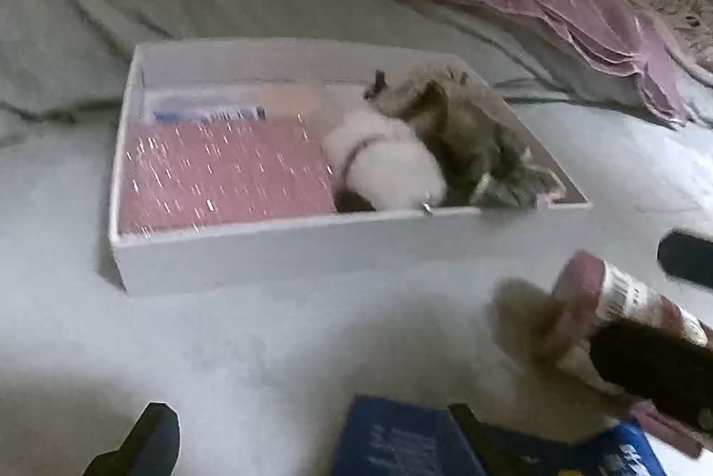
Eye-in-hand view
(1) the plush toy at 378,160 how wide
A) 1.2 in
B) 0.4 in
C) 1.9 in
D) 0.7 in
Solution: C
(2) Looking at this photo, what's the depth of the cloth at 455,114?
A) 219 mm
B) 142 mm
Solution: A
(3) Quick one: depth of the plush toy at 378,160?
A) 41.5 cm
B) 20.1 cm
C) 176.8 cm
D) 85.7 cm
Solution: B
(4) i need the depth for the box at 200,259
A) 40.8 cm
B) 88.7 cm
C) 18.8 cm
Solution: C
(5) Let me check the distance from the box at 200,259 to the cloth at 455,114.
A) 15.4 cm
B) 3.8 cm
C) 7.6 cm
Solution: A
